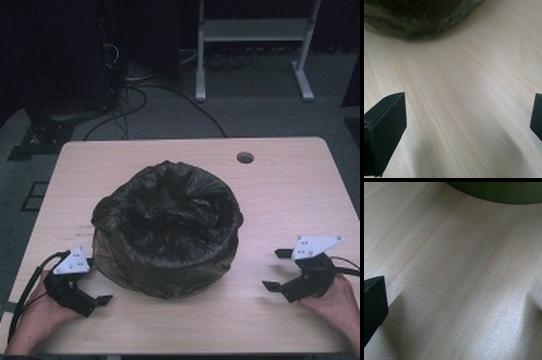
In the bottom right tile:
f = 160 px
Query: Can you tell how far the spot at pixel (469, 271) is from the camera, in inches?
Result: 4.3 in
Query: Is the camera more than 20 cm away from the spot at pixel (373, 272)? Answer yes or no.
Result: no
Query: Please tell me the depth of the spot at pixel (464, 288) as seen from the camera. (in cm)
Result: 10.4 cm
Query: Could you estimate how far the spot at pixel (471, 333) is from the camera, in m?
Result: 0.092 m
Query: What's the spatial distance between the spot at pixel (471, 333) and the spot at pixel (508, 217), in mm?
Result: 97 mm
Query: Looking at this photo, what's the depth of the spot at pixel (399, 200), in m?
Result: 0.140 m
